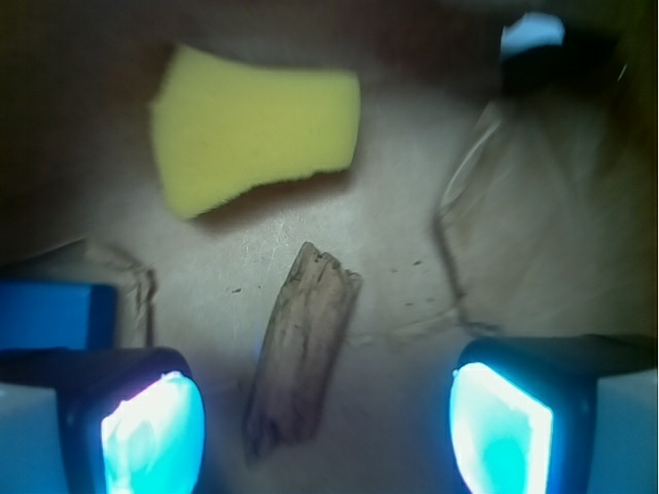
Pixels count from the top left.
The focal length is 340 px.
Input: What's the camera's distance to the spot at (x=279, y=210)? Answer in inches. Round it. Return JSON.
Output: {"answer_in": 5}
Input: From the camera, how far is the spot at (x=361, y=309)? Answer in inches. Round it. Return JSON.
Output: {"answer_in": 4}
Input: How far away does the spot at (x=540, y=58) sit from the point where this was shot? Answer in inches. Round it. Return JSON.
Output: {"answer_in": 4}
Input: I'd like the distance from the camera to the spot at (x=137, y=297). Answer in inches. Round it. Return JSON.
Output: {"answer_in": 4}
